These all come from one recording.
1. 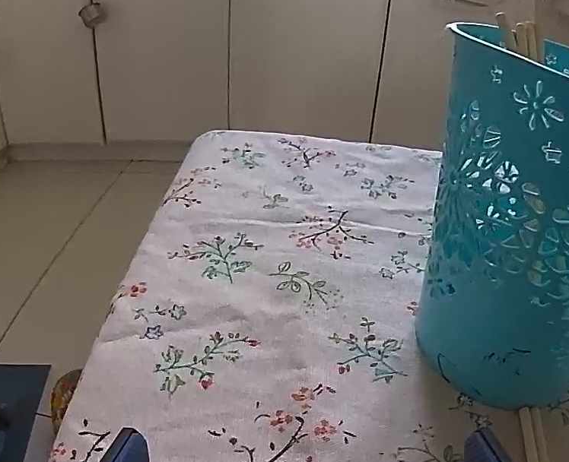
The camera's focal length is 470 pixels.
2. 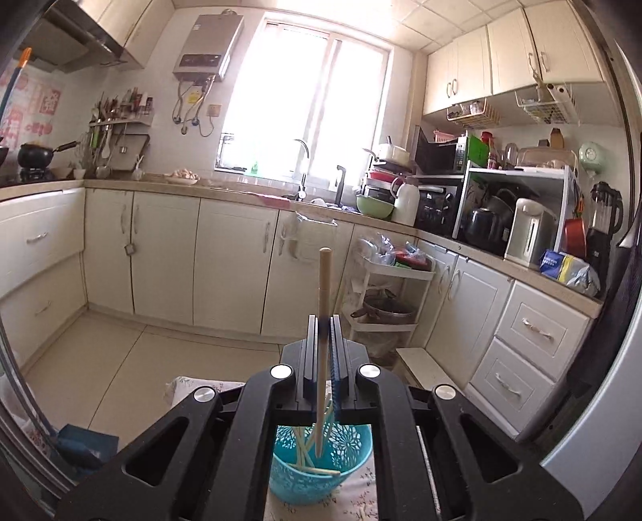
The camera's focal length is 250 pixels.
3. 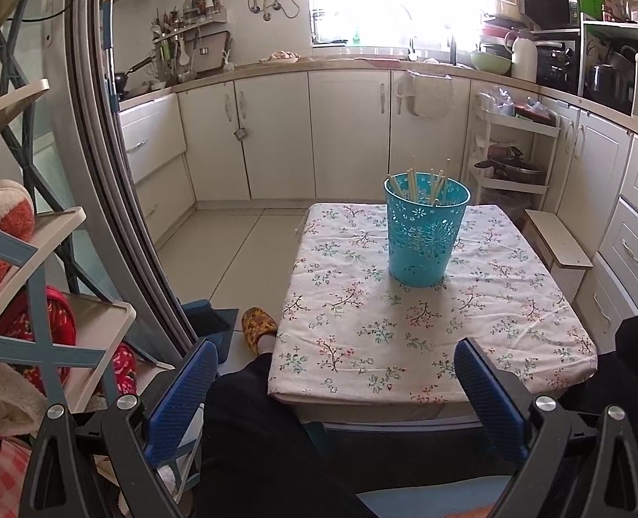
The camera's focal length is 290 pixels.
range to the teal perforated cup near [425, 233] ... 40.2 centimeters.
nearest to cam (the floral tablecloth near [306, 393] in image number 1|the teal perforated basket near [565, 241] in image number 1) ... The teal perforated basket.
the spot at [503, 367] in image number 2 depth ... 63.1 centimeters.
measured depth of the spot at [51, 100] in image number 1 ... 121.5 centimeters.
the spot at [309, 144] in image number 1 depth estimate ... 42.3 centimeters.
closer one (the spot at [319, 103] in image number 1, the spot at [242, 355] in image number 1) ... The spot at [242, 355] in image number 1.
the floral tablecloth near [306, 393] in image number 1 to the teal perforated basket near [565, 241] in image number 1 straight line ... 13.1 centimeters.
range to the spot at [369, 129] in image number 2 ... 167.4 centimeters.
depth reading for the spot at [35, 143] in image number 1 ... 129.9 centimeters.
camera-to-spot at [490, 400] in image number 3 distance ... 7.5 centimeters.
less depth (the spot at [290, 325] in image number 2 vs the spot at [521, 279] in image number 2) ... The spot at [521, 279] in image number 2.
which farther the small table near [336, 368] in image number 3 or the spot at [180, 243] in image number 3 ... The spot at [180, 243] in image number 3.
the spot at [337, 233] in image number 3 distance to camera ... 61.3 centimeters.
